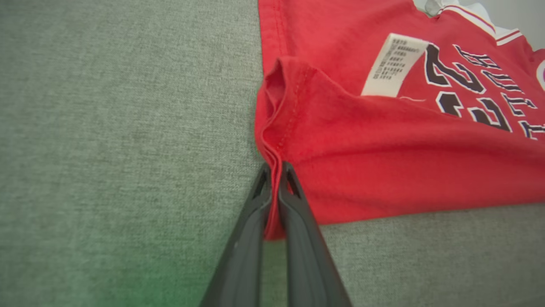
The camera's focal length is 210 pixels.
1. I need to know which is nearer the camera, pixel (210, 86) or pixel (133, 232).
Pixel (133, 232).
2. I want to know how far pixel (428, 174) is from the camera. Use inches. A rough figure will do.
Looks like 5 inches.
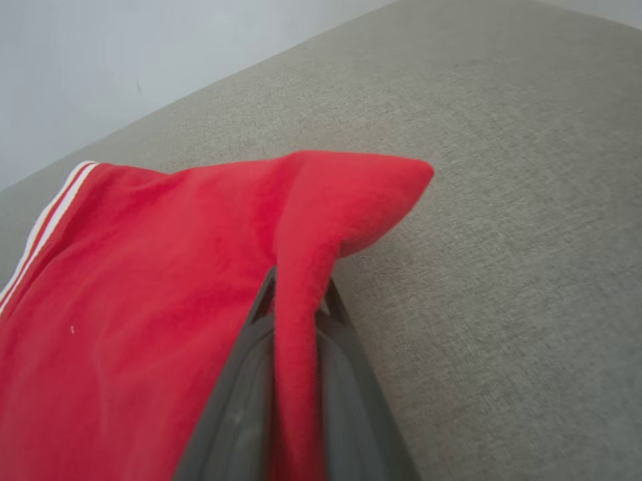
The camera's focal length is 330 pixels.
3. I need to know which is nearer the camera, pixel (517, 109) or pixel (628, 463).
Pixel (628, 463).
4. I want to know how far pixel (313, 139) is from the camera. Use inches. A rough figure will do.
Looks like 8 inches.
